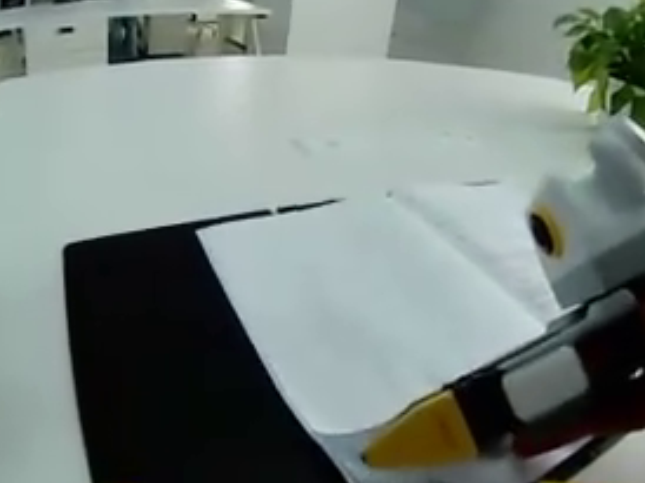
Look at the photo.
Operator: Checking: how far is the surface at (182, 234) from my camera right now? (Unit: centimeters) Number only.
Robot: 39
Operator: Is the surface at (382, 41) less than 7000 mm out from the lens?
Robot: yep
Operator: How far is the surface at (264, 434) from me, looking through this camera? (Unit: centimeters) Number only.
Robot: 24
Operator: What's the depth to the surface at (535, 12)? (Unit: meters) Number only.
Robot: 2.60
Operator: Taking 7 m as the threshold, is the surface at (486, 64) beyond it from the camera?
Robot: nope
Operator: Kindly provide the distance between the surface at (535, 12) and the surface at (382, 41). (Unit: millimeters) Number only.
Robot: 1012
